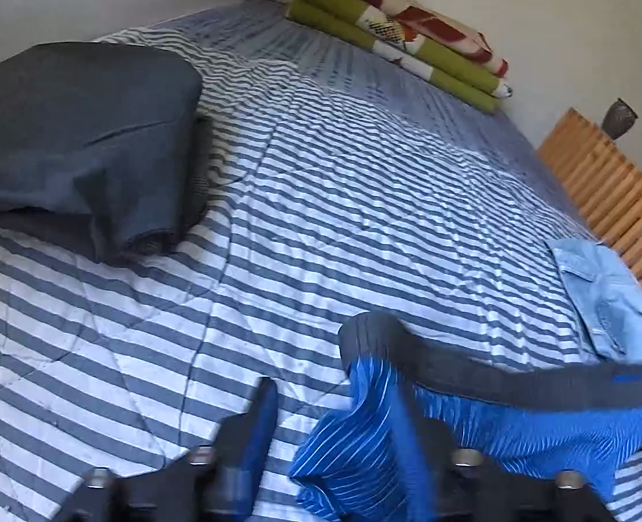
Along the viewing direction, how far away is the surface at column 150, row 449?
Along the camera's viewing axis, the surface at column 150, row 449 is 172mm out.

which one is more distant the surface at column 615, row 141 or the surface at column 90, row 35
Measured from the camera, the farther of the surface at column 615, row 141 and the surface at column 90, row 35 is the surface at column 615, row 141.

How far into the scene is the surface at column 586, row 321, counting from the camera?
From the lens, the surface at column 586, row 321 is about 411mm away.

